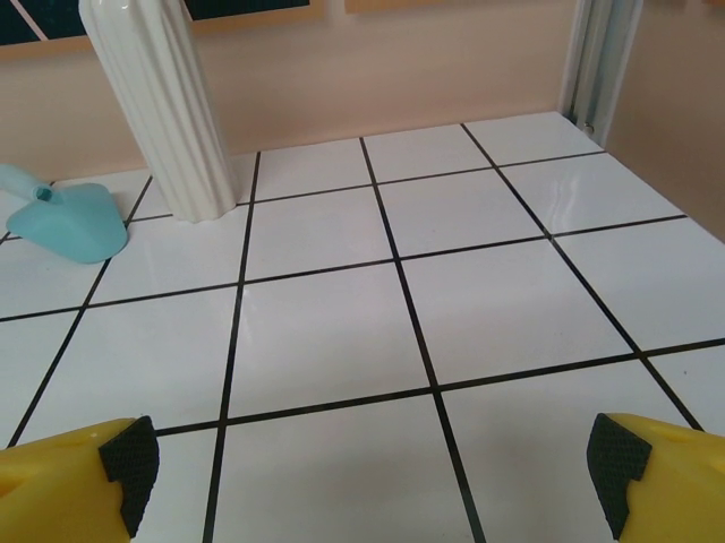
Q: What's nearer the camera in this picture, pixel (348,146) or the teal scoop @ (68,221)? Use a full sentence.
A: Comparing pixel (348,146) with the teal scoop @ (68,221), the nearer to the camera is the teal scoop @ (68,221).
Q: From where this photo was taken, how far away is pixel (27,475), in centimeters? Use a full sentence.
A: The camera sees pixel (27,475) at a depth of 7.0 cm.
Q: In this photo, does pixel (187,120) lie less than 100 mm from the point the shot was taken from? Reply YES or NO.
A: NO
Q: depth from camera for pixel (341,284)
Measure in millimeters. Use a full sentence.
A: The depth of pixel (341,284) is 272 mm.
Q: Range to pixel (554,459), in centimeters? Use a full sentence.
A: In this image, the depth of pixel (554,459) is roughly 17.8 cm.
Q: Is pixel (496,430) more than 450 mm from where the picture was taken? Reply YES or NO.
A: NO
